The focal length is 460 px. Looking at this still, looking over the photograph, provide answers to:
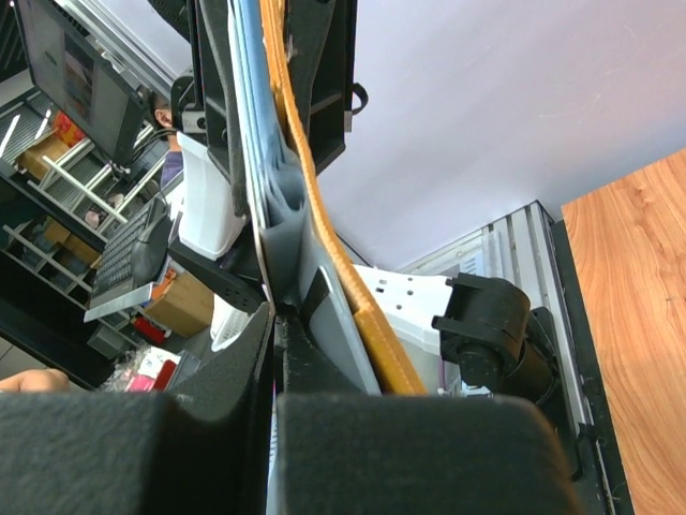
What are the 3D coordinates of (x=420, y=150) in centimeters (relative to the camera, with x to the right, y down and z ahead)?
(11.1, -15.6, 68.6)

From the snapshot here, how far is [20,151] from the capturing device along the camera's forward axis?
12.770 feet

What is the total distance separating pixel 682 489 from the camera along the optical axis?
365 mm

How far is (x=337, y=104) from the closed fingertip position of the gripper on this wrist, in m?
0.105

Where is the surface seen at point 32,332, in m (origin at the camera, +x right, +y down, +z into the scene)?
(-2.682, 0.646, 3.719)

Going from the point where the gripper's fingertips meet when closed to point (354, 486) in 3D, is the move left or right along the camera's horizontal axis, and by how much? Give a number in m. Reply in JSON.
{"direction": "right", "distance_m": 0.021}

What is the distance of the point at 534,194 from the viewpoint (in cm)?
70.0

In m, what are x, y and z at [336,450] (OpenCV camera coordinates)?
(-0.001, 0.013, 0.031)

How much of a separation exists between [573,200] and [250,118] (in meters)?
0.686

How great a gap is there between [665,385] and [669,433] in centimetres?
4.4

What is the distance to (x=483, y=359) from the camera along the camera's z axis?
41.0cm

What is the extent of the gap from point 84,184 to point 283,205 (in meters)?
4.546

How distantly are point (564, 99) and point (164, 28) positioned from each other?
541mm

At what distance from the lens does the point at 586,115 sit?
2.004ft

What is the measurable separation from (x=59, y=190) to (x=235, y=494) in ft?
15.328

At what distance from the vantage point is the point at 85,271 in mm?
4257

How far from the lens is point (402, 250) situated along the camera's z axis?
0.817 m

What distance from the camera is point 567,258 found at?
609 millimetres

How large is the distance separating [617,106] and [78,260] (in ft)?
15.207

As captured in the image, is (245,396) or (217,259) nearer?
(245,396)

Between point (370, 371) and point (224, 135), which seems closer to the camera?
point (370, 371)

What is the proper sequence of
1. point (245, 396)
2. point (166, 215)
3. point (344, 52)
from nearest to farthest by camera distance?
point (245, 396)
point (344, 52)
point (166, 215)

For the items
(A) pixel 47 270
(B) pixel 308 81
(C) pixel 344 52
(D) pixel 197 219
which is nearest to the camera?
(B) pixel 308 81

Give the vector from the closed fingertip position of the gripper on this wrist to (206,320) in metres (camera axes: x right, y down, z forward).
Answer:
(-1.239, 0.557, 3.985)

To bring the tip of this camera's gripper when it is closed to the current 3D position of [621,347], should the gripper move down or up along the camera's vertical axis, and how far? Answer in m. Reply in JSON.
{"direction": "down", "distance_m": 0.068}

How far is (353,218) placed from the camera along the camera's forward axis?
790 millimetres

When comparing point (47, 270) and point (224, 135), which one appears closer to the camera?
point (224, 135)
